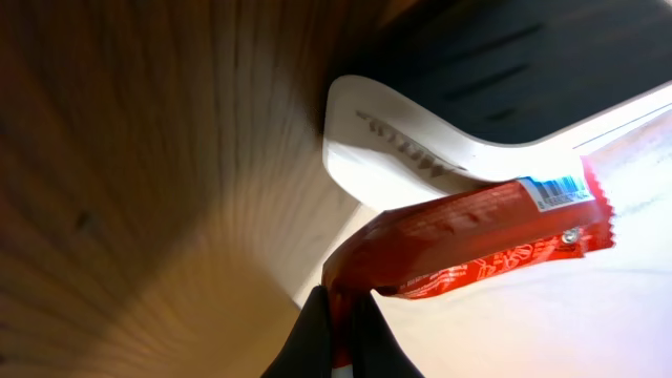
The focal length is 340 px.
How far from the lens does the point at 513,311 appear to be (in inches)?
12.72

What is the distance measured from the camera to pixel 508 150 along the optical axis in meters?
0.089

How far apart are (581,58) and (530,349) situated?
0.328 meters

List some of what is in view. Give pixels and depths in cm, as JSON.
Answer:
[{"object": "red wrapper", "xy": [474, 247], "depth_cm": 8.5}]

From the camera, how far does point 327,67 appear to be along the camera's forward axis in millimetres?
108

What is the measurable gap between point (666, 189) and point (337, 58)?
213 mm

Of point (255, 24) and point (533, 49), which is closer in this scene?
point (255, 24)

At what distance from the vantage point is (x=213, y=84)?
75 millimetres

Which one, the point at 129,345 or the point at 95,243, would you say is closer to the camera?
the point at 95,243

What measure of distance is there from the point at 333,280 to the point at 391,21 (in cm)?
8.4

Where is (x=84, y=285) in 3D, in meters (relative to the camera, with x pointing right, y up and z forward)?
(-0.072, -0.028, 0.098)

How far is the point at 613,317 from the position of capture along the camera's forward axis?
0.839ft

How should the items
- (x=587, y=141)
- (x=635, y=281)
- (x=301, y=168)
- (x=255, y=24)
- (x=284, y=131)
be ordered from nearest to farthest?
1. (x=255, y=24)
2. (x=587, y=141)
3. (x=284, y=131)
4. (x=301, y=168)
5. (x=635, y=281)

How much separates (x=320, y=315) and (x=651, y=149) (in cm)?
21.9

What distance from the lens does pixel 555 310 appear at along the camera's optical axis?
0.948ft

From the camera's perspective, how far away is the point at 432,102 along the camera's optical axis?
9.4 centimetres

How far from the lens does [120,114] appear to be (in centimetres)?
6.3

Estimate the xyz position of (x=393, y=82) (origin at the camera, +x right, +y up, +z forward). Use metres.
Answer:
(0.017, 0.030, 0.096)
